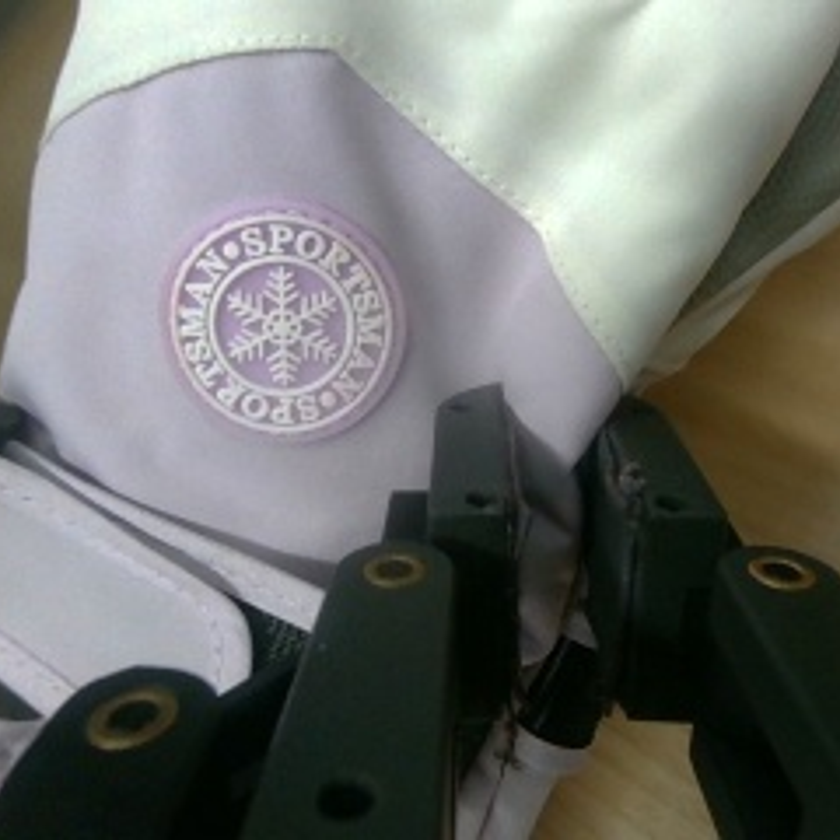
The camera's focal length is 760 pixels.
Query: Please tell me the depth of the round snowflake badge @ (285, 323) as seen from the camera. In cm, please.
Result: 9.7 centimetres.
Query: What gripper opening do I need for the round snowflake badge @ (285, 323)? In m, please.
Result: 0.029 metres.
